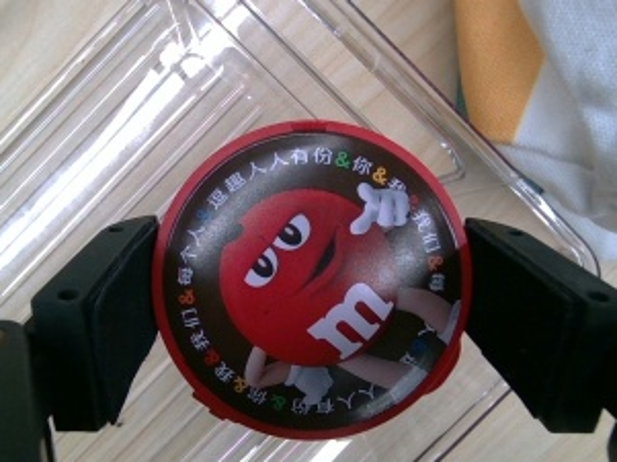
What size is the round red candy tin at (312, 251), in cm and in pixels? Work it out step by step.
Physical size ≈ 6.0 cm
Opposite edges: (312, 122), (312, 438)
Size in pixels = 438 - 122 = 316 px
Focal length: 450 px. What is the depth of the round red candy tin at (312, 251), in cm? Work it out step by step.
Distance = focal length · physical size / size in pixels = 450 · 6.0 / 316 = 8.5 cm
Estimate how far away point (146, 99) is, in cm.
16.7
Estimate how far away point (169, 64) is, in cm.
16.7
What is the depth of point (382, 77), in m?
0.17
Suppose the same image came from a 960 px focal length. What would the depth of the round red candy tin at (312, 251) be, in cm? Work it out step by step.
Distance = focal length · physical size / size in pixels = 960 · 6.0 / 316 = 18.2 cm
